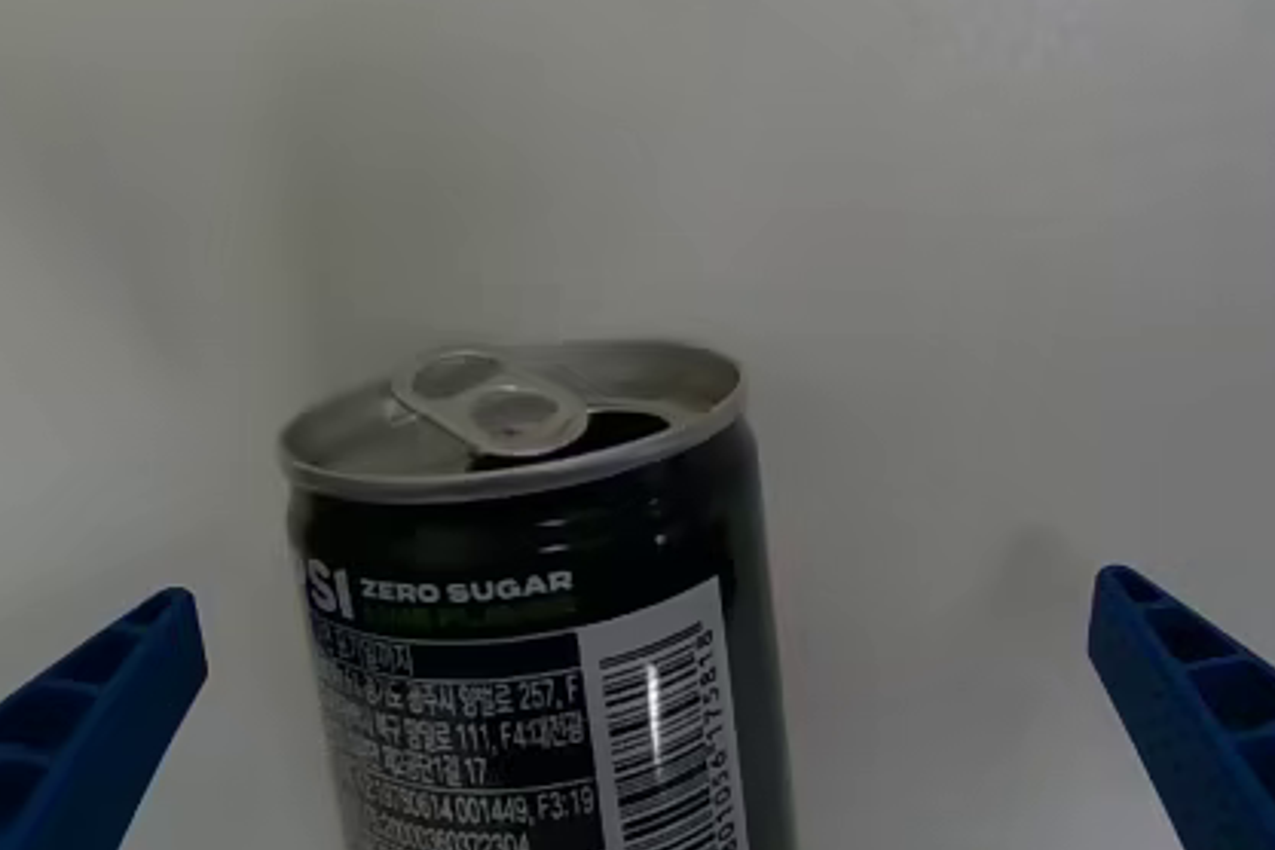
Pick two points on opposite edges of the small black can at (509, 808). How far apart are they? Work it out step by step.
Real span: about 4.9 cm
Edges: (343, 826), (787, 779)
Span in the image = sqrt((787 - 343)^2 + (826 - 779)^2) = 446 px
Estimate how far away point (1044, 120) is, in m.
0.149
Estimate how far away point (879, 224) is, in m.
0.155
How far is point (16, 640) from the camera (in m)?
0.179
